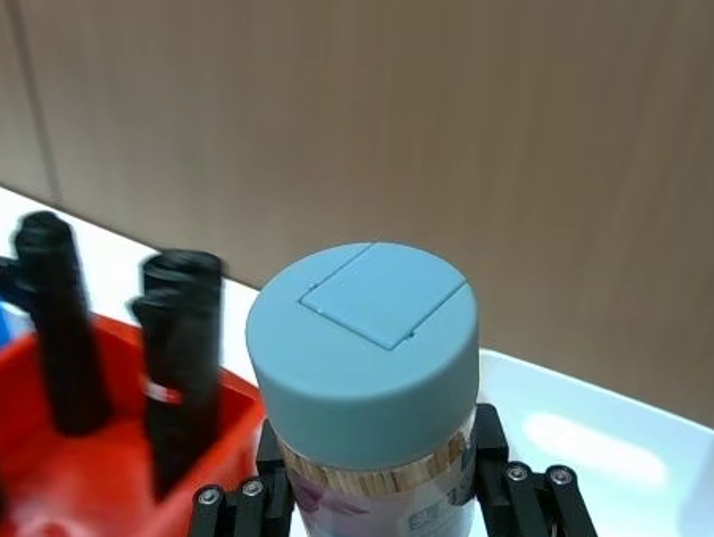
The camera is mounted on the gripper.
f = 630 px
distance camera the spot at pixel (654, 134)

35.9 centimeters

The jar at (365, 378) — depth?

11.1 centimeters

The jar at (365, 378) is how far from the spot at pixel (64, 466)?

38.6 centimeters

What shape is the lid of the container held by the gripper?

Round, like a short cylinder

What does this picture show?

A black gripper holds a container of wooden sticks with a blue-grey lid, near a red bin with tall black objects in it and a white surface, in front of a wood-grain panel.

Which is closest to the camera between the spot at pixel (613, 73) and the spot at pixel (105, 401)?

the spot at pixel (613, 73)

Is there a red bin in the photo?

Yes, on the left

